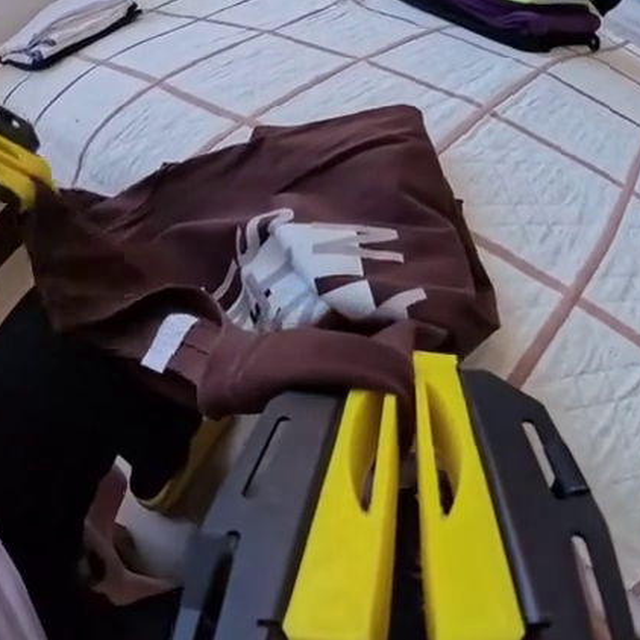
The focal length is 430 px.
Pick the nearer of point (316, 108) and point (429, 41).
Point (316, 108) is nearer.

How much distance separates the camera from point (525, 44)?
Depth: 55.9 centimetres.

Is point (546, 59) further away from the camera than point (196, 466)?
No

